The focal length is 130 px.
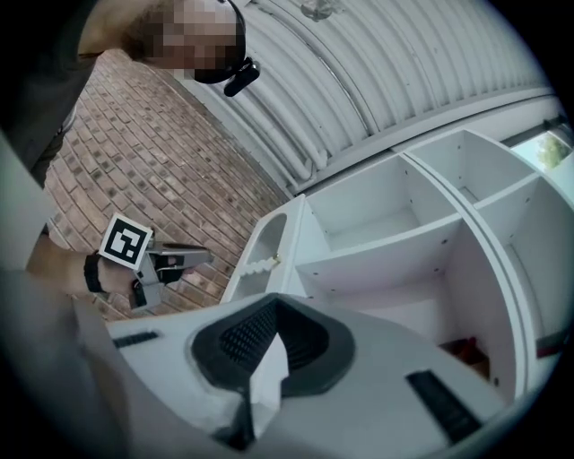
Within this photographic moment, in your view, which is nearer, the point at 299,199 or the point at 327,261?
the point at 327,261

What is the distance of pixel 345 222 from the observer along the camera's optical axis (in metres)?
0.59

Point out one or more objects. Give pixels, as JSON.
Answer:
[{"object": "door", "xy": [268, 239]}]

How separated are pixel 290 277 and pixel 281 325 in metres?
0.24

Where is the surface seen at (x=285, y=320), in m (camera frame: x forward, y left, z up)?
(0.091, -0.002, -0.069)

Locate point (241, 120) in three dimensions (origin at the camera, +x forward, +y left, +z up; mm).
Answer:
(843, 313, 823)

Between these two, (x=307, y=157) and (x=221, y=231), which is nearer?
(x=221, y=231)

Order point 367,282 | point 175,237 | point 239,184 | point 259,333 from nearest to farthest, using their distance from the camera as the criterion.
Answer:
point 259,333, point 367,282, point 175,237, point 239,184

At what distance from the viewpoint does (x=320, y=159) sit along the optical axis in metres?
0.96

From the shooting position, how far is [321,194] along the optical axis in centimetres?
52.8

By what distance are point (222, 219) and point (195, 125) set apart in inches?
27.82

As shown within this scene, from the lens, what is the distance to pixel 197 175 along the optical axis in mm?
639

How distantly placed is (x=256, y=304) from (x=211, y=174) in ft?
2.72

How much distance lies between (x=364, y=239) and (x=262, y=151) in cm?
112.3

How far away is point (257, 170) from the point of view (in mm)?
1062

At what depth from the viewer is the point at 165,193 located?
488mm

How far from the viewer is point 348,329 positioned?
0.06m

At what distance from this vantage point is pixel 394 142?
2.767 feet
